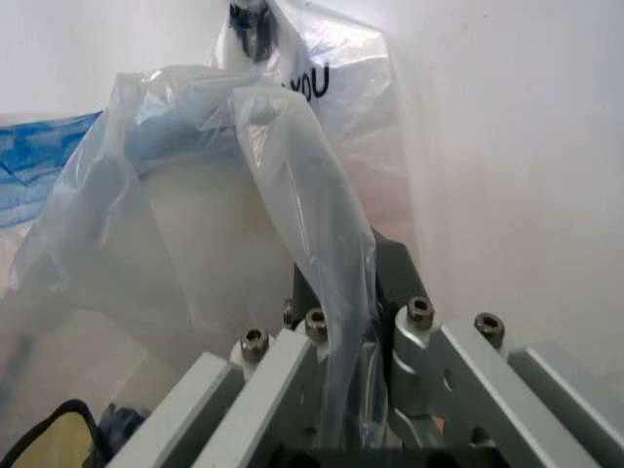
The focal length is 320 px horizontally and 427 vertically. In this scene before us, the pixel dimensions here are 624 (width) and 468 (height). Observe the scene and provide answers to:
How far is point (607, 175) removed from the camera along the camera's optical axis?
31.6 centimetres

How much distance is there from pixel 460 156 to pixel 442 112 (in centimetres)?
4.2

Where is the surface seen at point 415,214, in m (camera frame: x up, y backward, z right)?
(0.020, -0.378, 0.127)

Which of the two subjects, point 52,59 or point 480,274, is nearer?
point 480,274

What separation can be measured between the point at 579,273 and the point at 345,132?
283 millimetres

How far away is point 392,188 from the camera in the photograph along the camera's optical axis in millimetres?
364

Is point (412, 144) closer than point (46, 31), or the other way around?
point (412, 144)

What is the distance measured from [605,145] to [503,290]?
145 mm

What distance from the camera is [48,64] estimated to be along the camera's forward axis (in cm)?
49.3

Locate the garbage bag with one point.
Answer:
(331, 283)

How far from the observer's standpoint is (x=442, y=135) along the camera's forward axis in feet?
1.15

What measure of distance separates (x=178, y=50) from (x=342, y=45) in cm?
22.9

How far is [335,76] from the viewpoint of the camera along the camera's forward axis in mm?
340

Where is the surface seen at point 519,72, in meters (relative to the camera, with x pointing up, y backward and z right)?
(0.124, -0.317, 0.212)

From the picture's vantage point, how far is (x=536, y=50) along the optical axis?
30.8 centimetres

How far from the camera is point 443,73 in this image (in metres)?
0.34

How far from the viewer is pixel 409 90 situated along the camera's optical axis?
0.35 metres

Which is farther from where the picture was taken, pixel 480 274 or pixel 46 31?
pixel 46 31
